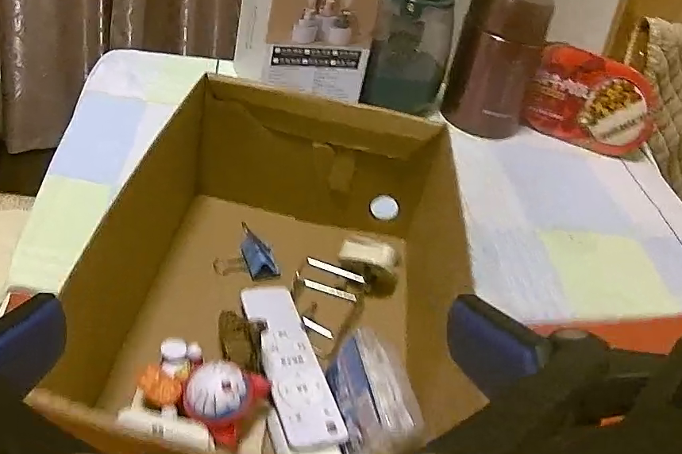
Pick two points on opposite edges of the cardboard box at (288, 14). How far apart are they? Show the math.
Actual size ≈ 16.3 cm
Opposite edges: (241, 7), (374, 29)
Size in the image = √((374 − 241)² + (29 − 7)²) = 135 px
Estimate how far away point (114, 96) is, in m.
0.699
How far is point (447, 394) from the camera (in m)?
0.308
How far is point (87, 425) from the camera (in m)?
0.220
